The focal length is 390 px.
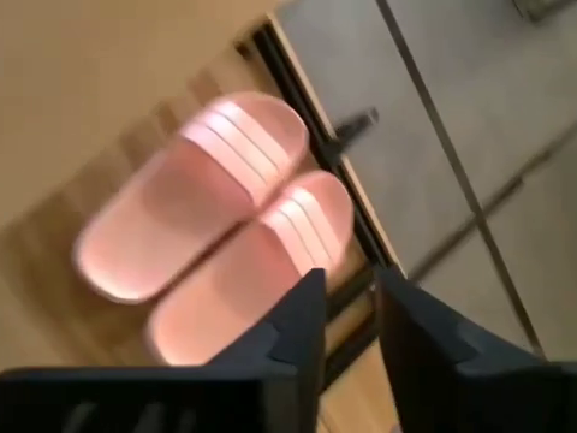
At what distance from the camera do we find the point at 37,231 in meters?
0.322

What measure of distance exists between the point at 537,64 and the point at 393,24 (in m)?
1.279

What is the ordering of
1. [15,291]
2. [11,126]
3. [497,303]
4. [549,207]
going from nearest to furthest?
1. [11,126]
2. [15,291]
3. [497,303]
4. [549,207]

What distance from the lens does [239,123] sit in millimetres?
372

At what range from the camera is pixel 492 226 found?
1.985 meters

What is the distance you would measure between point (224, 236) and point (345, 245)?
0.426 feet

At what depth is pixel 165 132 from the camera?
1.245 feet

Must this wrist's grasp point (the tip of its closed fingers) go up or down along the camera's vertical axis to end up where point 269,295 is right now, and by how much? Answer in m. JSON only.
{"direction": "down", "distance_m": 0.063}

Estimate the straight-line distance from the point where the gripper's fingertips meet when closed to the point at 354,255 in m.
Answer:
0.363

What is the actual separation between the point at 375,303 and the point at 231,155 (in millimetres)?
244

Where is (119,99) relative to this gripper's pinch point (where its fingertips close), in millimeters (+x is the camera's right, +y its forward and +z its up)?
(-110, 110, 82)

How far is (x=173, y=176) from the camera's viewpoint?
377 millimetres

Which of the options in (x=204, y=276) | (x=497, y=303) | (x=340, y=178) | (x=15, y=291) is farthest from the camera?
(x=497, y=303)

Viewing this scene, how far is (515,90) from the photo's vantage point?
2.268m

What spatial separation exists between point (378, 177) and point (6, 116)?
5.163 feet

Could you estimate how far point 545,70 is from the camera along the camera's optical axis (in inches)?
96.85

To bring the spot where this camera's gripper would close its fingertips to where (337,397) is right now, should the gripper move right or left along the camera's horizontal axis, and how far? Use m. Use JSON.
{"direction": "right", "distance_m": 0.035}

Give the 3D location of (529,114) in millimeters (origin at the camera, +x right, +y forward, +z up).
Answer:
(1501, 2306, 634)

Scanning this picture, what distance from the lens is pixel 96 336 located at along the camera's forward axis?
331 millimetres

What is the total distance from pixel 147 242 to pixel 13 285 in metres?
0.100

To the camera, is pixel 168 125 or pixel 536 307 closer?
pixel 168 125

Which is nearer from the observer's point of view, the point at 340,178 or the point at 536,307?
the point at 340,178

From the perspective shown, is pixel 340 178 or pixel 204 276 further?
pixel 340 178

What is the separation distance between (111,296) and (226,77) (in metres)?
0.242

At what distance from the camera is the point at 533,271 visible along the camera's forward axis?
212.0 centimetres

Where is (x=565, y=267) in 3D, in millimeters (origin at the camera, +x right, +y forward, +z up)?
(1726, 2284, -318)

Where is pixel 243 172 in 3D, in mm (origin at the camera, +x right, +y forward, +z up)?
(-39, 349, 39)
